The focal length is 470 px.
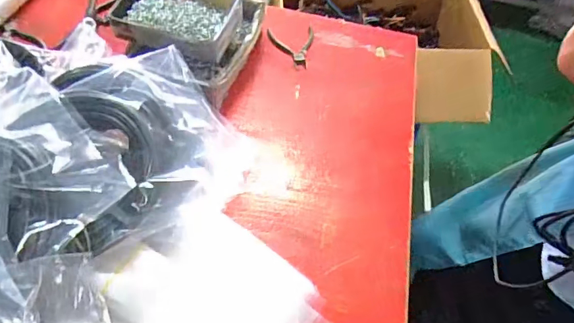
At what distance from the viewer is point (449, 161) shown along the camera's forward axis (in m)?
1.79

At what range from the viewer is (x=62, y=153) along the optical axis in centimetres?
53.9

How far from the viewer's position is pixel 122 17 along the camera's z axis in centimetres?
82.2

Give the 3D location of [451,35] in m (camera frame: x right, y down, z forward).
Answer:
(0.461, -0.354, 1.315)

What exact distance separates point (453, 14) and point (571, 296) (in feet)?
2.94

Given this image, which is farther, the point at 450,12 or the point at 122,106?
the point at 450,12

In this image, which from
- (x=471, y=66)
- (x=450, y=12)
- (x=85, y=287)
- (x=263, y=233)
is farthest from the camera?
(x=450, y=12)

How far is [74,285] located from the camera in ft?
1.78

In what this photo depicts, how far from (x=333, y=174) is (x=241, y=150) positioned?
0.522ft

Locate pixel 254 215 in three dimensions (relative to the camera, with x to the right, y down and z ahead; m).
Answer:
(-0.050, 0.083, 0.718)

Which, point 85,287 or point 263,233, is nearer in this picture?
point 85,287

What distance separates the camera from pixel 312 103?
87.7cm

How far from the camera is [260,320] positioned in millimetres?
632

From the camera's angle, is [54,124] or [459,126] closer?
[54,124]

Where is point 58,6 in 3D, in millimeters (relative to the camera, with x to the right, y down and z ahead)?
(-479, -324, 967)

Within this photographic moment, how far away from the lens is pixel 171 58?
2.188ft

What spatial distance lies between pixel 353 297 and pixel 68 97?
0.47 m

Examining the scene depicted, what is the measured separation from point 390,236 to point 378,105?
27.4cm

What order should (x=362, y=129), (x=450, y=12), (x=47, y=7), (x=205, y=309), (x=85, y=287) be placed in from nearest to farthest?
1. (x=85, y=287)
2. (x=205, y=309)
3. (x=362, y=129)
4. (x=47, y=7)
5. (x=450, y=12)

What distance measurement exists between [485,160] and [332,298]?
51.04 inches

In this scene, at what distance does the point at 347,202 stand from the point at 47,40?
64.9 cm

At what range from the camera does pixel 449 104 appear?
3.596ft

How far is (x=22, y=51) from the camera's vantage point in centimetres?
79.7
